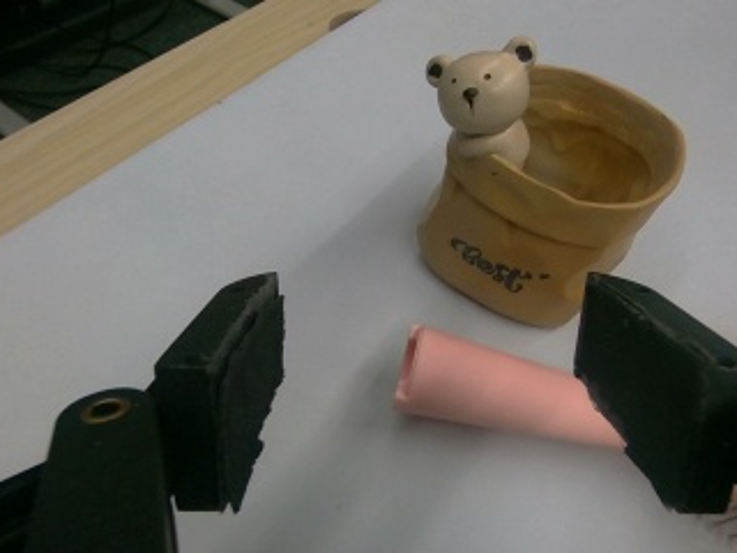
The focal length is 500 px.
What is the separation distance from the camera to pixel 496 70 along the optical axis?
0.146 metres

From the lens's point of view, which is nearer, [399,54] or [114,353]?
[114,353]

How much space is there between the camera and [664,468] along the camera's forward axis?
74mm

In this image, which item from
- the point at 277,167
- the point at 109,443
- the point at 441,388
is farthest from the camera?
the point at 277,167

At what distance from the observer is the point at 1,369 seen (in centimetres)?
20.2

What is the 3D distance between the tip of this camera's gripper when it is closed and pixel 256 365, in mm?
43

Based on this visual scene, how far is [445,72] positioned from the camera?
15.5 cm

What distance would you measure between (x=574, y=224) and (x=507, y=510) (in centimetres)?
10.1

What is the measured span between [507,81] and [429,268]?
10.1cm

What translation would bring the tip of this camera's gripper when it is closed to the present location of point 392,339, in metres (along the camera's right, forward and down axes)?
(-0.004, 0.097, 0.019)

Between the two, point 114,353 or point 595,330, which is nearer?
point 595,330

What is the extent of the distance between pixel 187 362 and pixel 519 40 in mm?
132

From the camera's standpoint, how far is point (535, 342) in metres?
0.209

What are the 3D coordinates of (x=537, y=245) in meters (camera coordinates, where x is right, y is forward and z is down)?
(0.058, 0.169, -0.011)

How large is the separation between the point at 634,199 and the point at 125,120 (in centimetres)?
29.9

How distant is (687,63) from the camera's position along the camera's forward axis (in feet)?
1.081

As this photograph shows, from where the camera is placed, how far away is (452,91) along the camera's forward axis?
151 millimetres

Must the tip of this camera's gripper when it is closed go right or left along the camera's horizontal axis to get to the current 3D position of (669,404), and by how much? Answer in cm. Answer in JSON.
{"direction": "right", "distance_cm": 3.1}

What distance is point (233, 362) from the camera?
7.6 centimetres

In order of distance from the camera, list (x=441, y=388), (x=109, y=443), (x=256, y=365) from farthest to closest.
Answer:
(x=441, y=388)
(x=256, y=365)
(x=109, y=443)

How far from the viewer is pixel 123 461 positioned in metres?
0.059

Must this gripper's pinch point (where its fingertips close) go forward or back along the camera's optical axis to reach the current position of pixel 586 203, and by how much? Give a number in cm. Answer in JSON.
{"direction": "forward", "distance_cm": 3.7}

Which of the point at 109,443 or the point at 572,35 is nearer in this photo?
the point at 109,443

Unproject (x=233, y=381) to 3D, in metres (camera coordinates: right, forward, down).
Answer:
(-0.020, 0.076, 0.016)

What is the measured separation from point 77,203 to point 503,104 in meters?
0.213

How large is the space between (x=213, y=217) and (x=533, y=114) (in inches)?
6.10

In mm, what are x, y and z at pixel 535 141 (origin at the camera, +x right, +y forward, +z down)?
(72, 211, -58)
